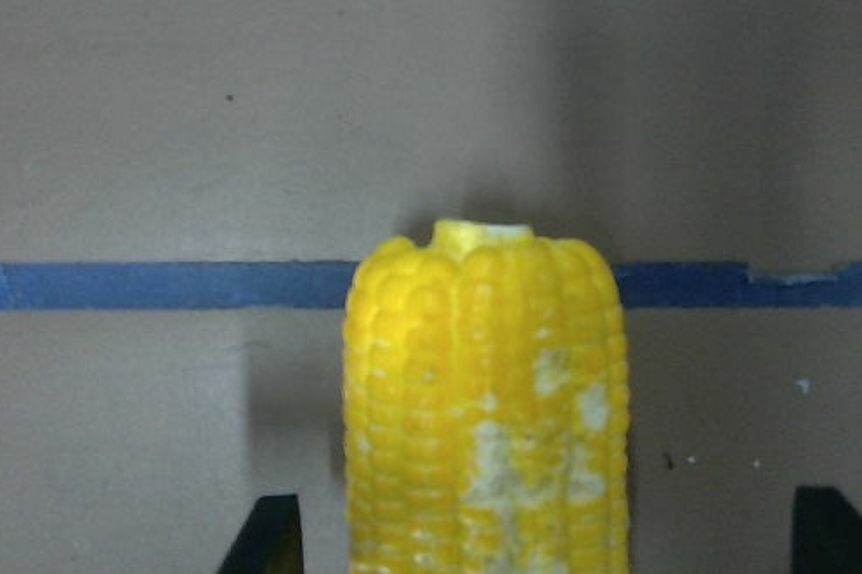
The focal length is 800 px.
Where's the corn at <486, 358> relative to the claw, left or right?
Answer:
Left
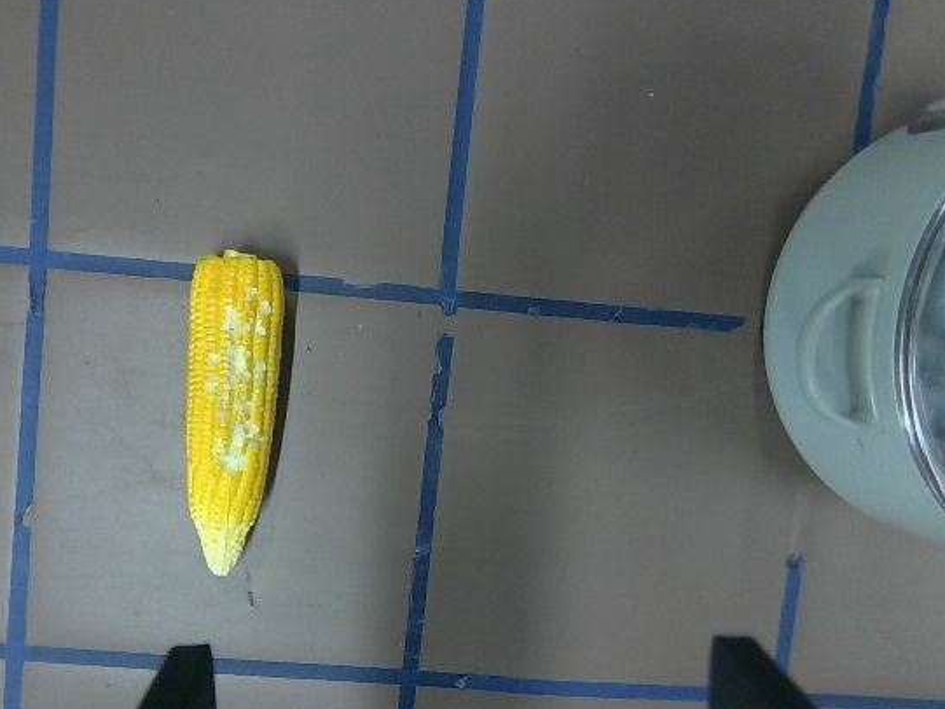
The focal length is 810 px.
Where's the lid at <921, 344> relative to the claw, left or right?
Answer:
Right
